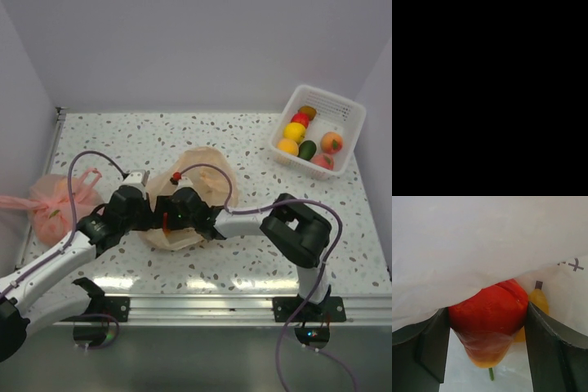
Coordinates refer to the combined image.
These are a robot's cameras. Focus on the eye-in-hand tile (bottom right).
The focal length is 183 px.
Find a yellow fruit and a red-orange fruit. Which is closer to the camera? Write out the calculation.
Yellow fruit: at (538, 301), depth ≈ 14.4 cm
Red-orange fruit: at (488, 318), depth ≈ 11.8 cm
Compare the depths: 11.8 < 14.4
Closer: red-orange fruit
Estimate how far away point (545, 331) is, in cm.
8.6
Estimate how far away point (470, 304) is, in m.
0.120
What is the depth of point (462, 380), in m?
0.213
